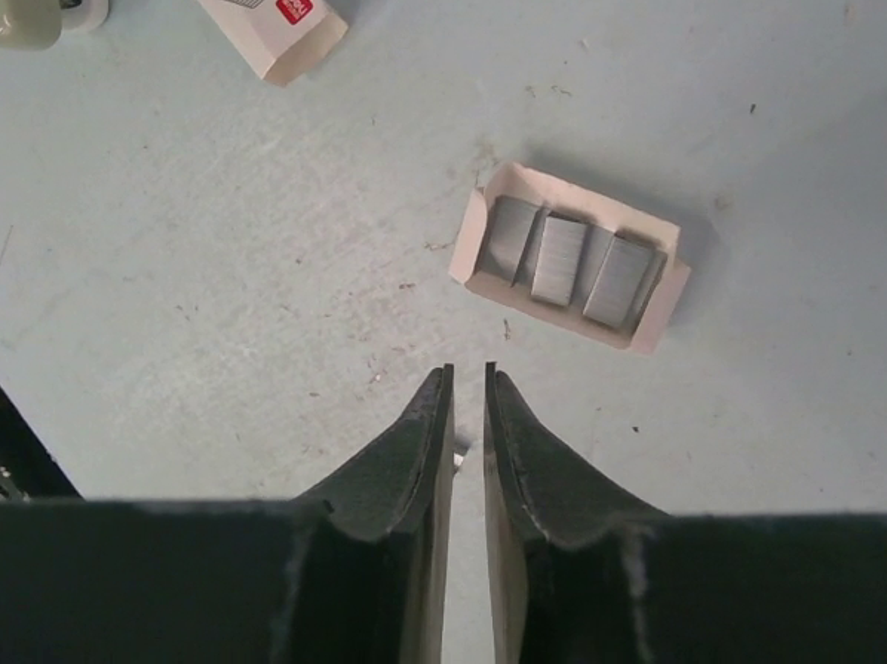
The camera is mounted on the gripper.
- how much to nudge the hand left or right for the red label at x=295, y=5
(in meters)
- left: 0.049 meters
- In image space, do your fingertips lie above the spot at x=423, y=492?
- yes
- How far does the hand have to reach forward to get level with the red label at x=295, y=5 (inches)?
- 3.9 inches
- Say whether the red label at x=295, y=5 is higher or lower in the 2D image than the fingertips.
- higher
